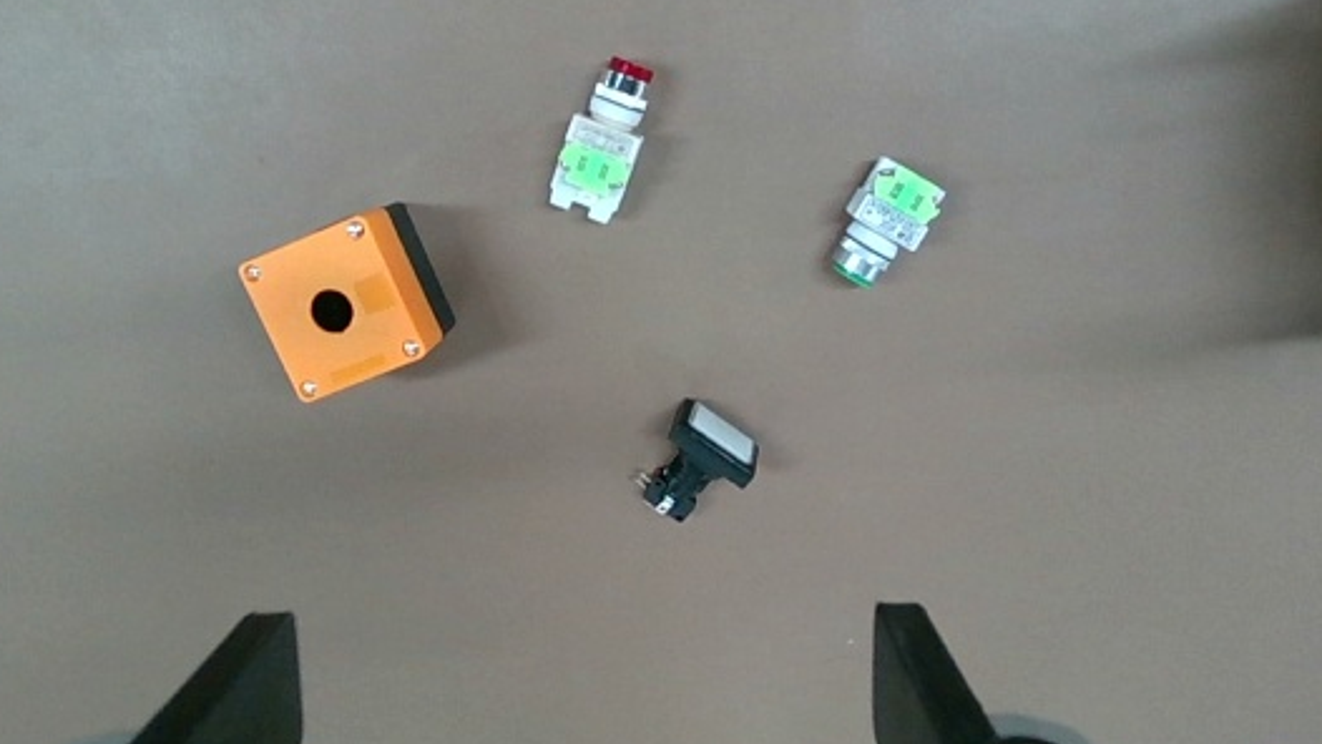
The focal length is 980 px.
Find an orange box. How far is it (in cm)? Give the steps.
Pixel: (353, 307)
Edges: (269, 338), (430, 267)
Apparent size = sqrt((430 - 269)^2 + (338 - 267)^2) = 176 px
Real size: about 8.7 cm
Depth = focal length * real size / apparent size = 980 * 8.7 / 176 = 48.4 cm
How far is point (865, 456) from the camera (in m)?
0.546
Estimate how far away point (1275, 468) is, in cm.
53.7
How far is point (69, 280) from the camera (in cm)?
54.7
